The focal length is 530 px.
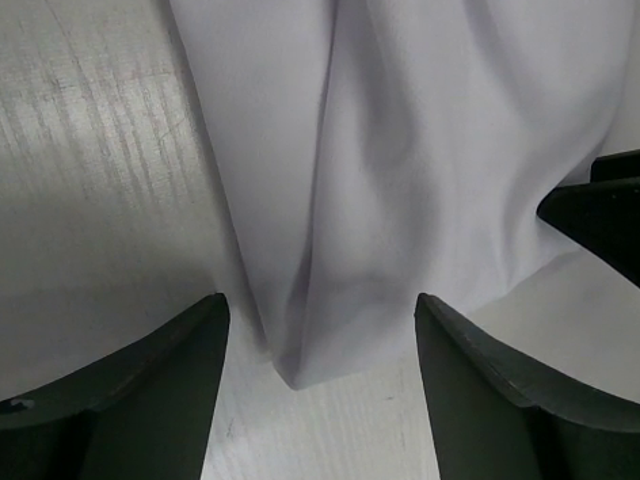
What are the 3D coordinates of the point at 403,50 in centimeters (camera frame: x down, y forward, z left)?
(-5.2, 14.6, -2.3)

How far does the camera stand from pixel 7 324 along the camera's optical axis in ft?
0.389

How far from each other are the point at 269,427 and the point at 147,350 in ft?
0.270

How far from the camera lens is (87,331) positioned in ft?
0.425

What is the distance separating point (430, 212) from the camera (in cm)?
16.9

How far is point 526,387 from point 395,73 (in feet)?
0.315

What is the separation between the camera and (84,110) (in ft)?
0.390

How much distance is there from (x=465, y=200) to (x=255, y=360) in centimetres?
8.9

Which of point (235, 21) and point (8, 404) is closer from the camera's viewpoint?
point (8, 404)

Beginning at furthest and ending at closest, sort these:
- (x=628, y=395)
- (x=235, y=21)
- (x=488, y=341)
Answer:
(x=628, y=395), (x=235, y=21), (x=488, y=341)

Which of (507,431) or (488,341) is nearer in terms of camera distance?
(507,431)

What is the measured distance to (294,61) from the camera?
0.481 ft

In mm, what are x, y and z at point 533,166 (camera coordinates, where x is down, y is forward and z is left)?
(-29, 206, -83)

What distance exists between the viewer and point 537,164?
207mm

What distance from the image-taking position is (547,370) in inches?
3.61

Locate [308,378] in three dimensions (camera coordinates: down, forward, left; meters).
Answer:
(0.043, 0.166, 0.004)

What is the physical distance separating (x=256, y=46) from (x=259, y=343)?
0.279ft

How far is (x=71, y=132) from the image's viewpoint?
11.8cm

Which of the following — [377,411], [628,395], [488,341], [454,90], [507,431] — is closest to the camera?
[507,431]

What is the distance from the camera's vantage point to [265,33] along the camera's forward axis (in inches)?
5.48

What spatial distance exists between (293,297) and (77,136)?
7.6 cm

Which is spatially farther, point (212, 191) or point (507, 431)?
point (212, 191)

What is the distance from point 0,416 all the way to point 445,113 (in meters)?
0.139
